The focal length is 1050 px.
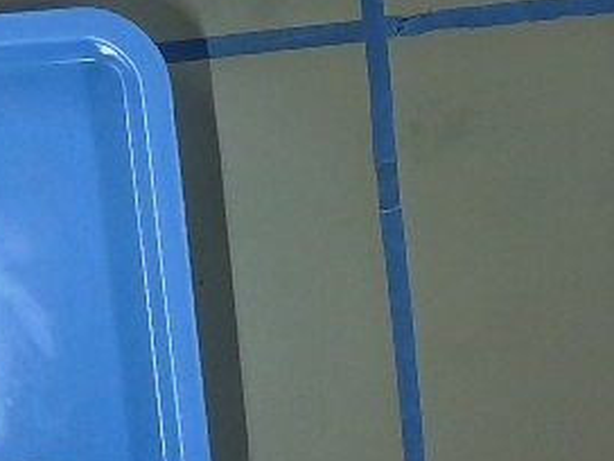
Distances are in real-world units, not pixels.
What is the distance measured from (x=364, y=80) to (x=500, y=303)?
0.406 ft

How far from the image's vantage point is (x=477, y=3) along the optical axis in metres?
0.465

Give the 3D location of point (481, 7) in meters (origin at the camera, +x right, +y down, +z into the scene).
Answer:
(0.079, -0.100, 0.466)

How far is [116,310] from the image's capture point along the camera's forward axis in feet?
1.649

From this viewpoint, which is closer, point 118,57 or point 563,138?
point 118,57

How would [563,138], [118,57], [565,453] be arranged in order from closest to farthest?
[118,57]
[563,138]
[565,453]

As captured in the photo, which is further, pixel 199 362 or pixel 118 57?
pixel 199 362

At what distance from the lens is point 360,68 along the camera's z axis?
0.473m

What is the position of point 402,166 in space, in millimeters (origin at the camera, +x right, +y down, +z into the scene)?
(44, -30, 485)

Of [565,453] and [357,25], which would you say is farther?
[565,453]

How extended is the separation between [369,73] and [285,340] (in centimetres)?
13.2

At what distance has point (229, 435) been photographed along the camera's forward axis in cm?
51.9

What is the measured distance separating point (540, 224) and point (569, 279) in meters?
0.030

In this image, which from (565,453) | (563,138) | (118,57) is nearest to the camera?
(118,57)

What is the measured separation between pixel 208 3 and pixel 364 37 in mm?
72

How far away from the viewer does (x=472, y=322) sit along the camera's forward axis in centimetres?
50.4

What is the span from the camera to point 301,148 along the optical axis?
483 mm

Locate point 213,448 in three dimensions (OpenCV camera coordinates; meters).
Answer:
(-0.045, 0.104, 0.521)

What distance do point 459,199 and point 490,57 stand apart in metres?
0.067

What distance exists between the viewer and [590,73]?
474 mm

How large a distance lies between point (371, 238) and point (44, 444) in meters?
0.187

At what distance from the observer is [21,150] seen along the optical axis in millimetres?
483

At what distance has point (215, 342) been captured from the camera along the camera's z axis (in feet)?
1.662
